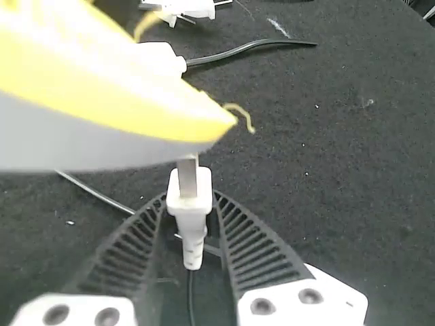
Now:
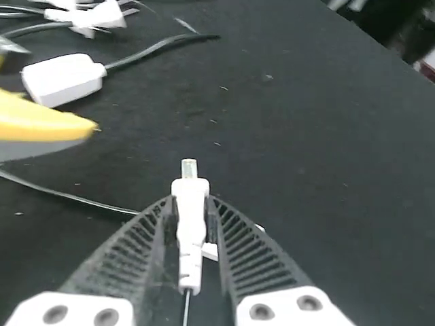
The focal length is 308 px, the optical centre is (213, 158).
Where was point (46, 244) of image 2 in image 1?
hidden
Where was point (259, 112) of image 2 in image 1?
[356, 141]
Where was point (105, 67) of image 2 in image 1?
[186, 62]
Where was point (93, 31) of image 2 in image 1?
[176, 19]
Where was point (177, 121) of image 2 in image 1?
[261, 138]
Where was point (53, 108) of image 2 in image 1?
hidden
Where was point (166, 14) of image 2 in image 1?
[258, 13]
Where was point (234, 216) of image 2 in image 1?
on the gripper
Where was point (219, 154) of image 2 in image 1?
[308, 186]
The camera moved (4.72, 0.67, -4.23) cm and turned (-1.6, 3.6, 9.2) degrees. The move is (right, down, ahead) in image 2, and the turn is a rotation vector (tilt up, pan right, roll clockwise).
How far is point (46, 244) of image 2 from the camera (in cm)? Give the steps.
Match in image 1: hidden, so can't triangulate
Estimated depth ≈ 19.9 cm
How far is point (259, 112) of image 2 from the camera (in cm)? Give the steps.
Match in image 1: (356, 141)
Lens distortion: small
With the camera's turn undone = (356, 141) rotated by (1.6, -3.6, -9.2) degrees = (328, 112)
Disparity in x = 328 - 259 = 69 px
Pixels from centre = 328 - 213 = 115 px
Depth = (focal length * move right - pixels from centre * move ahead) / disparity = (308 * 4.72 - 115 * (-4.23)) / 69 = (1453.76 - (-486.45)) / 69 = 1940.21 / 69 = 28.1 cm
